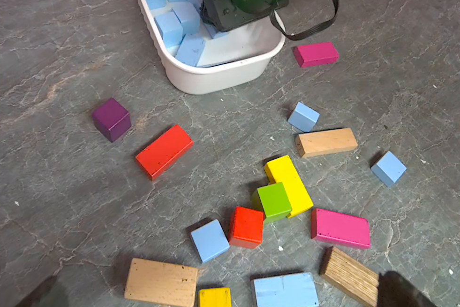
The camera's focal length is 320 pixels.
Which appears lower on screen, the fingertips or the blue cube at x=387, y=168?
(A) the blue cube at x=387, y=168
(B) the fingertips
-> (B)
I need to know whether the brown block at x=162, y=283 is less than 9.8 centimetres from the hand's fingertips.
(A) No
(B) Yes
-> (A)
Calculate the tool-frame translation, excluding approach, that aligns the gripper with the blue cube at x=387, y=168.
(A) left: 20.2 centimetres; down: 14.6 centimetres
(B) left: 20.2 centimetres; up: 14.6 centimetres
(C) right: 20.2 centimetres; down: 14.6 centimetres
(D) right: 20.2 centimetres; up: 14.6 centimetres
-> (C)
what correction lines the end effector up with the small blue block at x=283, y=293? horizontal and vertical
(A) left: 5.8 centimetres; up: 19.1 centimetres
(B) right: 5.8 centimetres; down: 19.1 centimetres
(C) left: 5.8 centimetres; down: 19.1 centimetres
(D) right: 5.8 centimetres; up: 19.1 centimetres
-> (B)
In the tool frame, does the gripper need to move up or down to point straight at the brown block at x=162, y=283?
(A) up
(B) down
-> (B)
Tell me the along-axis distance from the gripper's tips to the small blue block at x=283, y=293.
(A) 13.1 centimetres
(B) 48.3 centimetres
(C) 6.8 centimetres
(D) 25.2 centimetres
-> (A)
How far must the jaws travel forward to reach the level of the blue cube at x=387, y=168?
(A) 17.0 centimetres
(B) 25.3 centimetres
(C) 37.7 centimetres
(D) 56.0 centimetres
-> (B)
